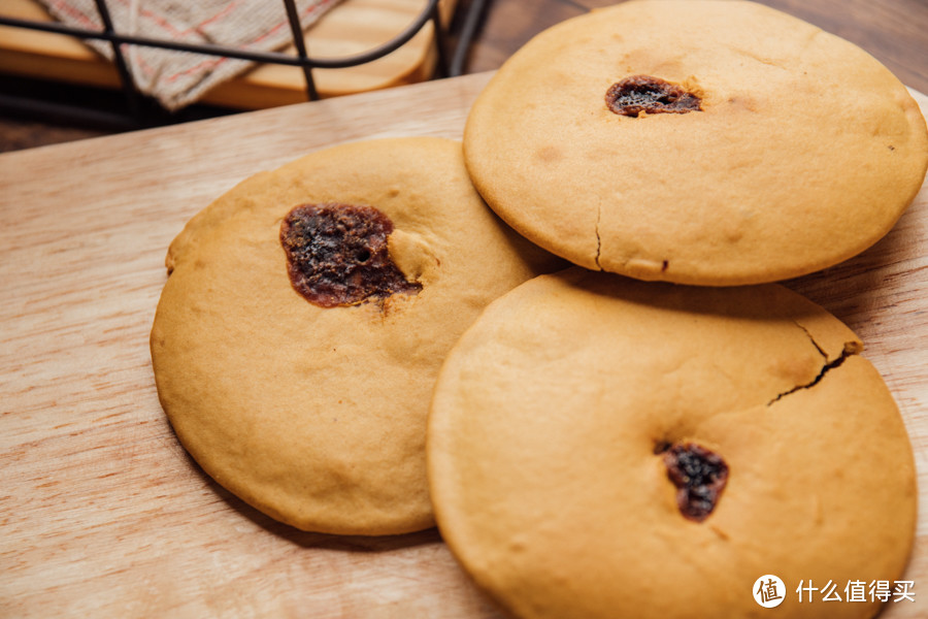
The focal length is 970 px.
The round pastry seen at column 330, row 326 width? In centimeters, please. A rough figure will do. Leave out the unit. 9
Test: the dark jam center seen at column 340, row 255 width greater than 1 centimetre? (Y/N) Y.
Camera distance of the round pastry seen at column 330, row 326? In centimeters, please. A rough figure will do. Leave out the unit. 21
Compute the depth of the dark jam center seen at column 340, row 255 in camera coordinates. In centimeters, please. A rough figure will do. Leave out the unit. 21
